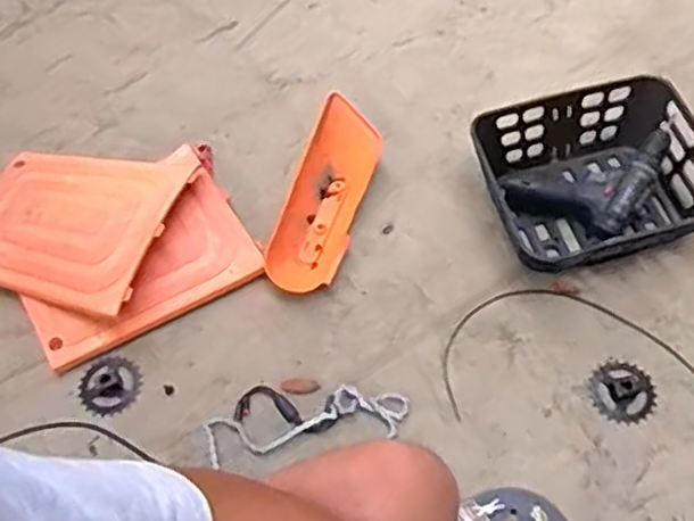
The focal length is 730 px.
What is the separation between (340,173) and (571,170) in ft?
1.208

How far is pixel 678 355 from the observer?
3.324 ft

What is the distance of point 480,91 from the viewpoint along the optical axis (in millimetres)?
1276

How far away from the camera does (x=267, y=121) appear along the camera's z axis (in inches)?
49.41

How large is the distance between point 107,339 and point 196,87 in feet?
1.632

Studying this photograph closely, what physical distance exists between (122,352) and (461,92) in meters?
0.711

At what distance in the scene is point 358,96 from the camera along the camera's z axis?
127.5 centimetres

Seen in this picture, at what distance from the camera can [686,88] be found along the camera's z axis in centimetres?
125.3

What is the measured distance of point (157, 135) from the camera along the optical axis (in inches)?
48.85

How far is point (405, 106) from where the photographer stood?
126.1cm

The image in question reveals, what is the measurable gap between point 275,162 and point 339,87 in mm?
196

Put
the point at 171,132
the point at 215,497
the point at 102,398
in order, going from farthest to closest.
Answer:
the point at 171,132 > the point at 102,398 > the point at 215,497

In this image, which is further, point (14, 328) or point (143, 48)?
point (143, 48)

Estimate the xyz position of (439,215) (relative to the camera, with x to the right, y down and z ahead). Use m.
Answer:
(0.145, -0.070, 1.140)

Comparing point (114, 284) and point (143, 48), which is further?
point (143, 48)

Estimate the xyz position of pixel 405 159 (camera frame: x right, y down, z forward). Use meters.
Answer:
(0.096, -0.166, 1.200)

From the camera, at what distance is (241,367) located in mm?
1028

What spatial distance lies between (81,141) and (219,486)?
3.181 feet

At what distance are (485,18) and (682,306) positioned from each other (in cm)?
64.2

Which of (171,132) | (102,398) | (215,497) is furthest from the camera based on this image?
(171,132)

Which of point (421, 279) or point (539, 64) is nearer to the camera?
point (421, 279)

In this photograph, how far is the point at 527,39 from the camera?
132.5 centimetres

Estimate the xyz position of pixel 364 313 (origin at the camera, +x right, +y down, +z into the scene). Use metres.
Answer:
(0.026, 0.077, 1.060)
